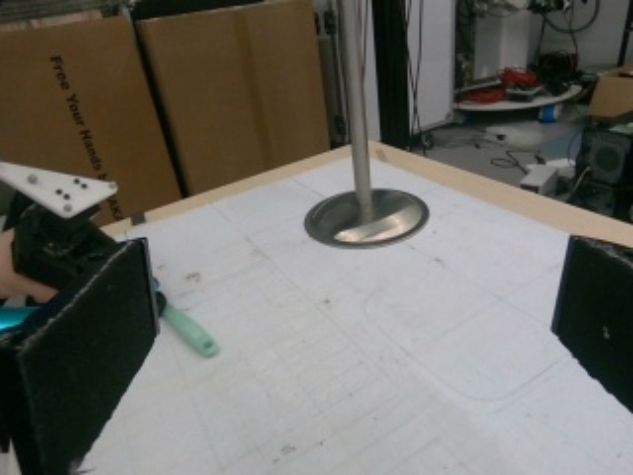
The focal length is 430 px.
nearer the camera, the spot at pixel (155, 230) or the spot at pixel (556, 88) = spot at pixel (155, 230)
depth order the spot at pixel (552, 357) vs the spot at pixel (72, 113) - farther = spot at pixel (72, 113)
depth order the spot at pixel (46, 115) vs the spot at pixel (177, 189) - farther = spot at pixel (177, 189)
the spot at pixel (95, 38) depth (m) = 1.78
